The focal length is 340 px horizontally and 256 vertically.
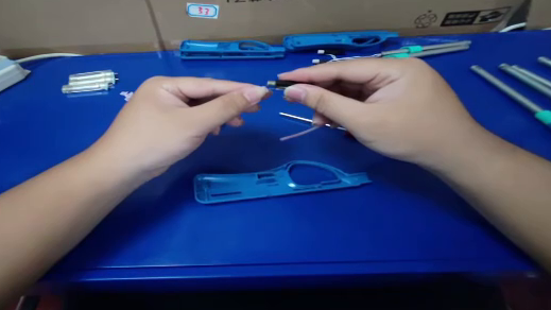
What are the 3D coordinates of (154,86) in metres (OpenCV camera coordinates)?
(-0.086, -0.063, 0.227)

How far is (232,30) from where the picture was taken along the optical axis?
453 millimetres

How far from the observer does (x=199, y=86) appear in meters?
0.237

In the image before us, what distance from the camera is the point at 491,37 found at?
0.508m

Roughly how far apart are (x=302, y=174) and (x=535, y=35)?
47.2 centimetres

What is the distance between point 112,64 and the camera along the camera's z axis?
0.473m

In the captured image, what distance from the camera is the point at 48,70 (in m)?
0.437

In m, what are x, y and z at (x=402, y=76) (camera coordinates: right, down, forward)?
(0.077, -0.065, 0.215)

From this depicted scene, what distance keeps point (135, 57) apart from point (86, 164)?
0.356 meters

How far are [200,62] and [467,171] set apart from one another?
0.374 meters

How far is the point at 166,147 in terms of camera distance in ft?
0.719

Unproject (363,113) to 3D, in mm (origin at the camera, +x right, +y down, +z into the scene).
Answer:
(55, -35, 221)

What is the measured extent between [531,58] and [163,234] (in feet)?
1.657

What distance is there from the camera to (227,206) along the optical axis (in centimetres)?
29.9

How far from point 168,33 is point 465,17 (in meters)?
0.424

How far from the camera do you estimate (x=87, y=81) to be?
40.5cm

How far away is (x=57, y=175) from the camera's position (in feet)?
0.673

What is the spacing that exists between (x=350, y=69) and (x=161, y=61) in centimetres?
36.7
